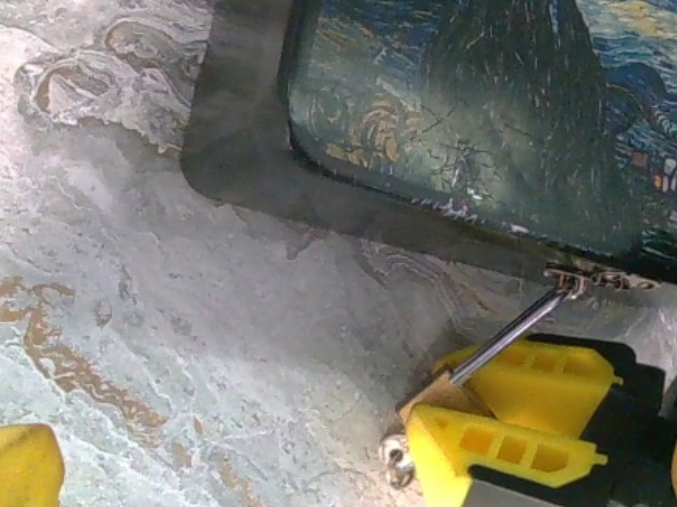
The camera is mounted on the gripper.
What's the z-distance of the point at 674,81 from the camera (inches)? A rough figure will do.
Estimated at 7in.

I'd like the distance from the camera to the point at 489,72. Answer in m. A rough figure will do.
Maybe 0.14m.

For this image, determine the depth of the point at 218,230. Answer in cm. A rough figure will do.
Roughly 20cm.

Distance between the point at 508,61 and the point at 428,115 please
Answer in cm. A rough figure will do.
They're about 3cm apart.

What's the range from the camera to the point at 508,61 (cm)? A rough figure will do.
It's roughly 15cm from the lens.

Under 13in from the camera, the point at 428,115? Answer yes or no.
yes

